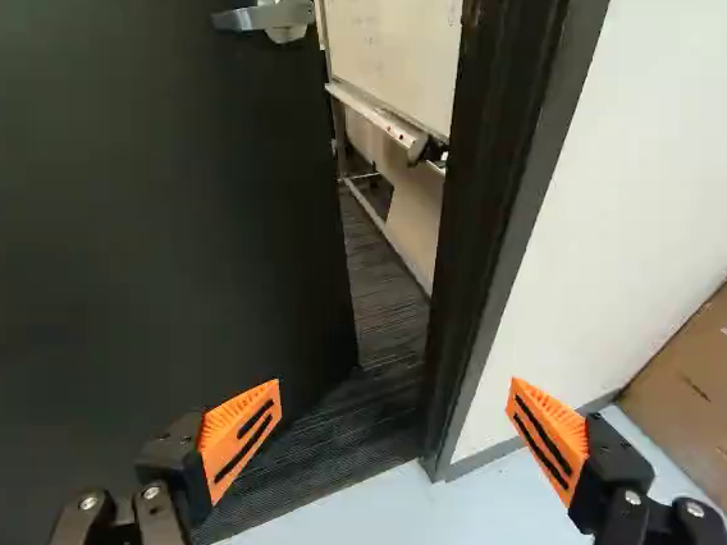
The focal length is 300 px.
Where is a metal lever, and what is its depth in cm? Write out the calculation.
Location: (266, 17)
Opposite edges: (213, 20), (314, 20)
Apparent size = 314 - 213 = 101 px
Actual size ≈ 14.3 cm
Depth = focal length · actual size / apparent size = 300 · 14.3 / 101 = 42.5 cm
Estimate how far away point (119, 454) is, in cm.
62.3
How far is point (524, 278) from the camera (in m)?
0.399
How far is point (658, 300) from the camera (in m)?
0.602
